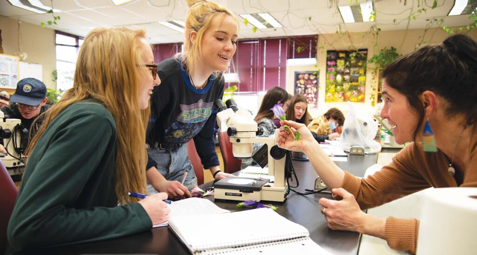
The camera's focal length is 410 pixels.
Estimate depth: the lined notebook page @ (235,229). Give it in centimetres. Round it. Roughly 82 cm.
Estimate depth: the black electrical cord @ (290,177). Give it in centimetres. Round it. Roughly 114 cm.
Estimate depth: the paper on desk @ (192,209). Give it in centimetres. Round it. Roughly 97 cm.
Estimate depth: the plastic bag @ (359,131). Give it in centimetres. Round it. Roughly 221 cm.
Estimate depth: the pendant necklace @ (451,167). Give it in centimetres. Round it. Roughly 93 cm.
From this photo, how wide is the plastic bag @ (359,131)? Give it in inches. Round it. Probably around 12 in.
